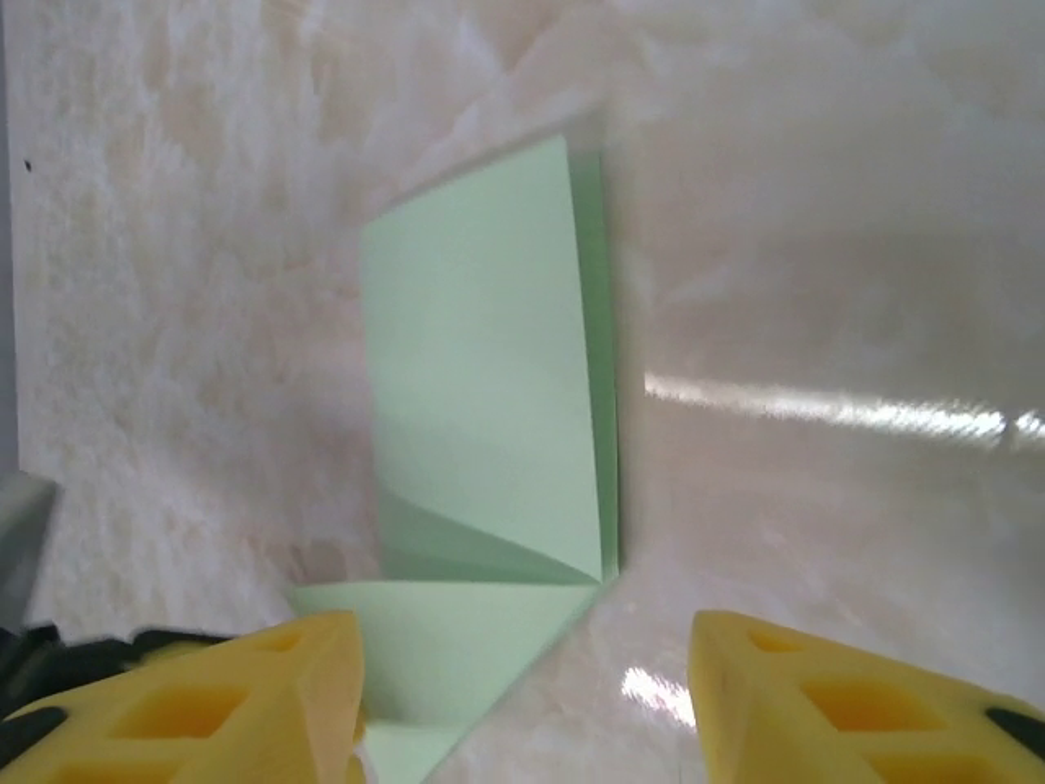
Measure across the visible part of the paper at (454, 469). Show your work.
Physical size ≈ 16.6 cm
Endpoints: (454, 180), (454, 745)
Apparent size = 745 − 180 = 565 px
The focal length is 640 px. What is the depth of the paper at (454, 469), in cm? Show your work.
Depth = focal length × physical size / apparent size = 640 × 16.6 / 565 = 18.8 cm
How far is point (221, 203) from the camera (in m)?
0.28
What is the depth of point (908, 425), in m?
0.11
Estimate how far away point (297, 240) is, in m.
0.24
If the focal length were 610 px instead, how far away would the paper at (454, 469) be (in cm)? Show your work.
Depth = focal length × physical size / apparent size = 610 × 16.6 / 565 = 17.9 cm
